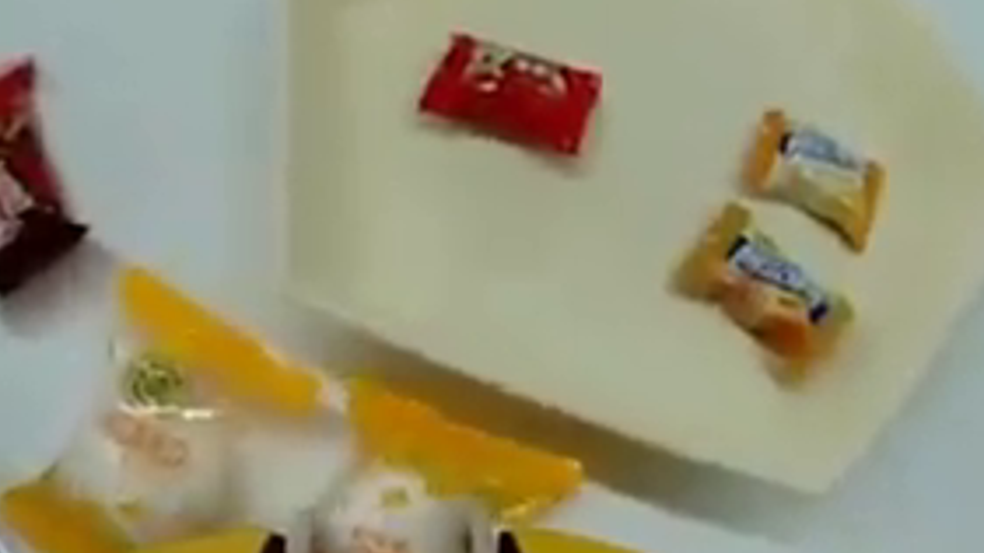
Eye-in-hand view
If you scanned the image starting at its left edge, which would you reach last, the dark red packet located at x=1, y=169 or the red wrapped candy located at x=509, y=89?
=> the red wrapped candy
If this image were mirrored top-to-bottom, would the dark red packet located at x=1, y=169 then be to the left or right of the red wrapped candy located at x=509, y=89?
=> left
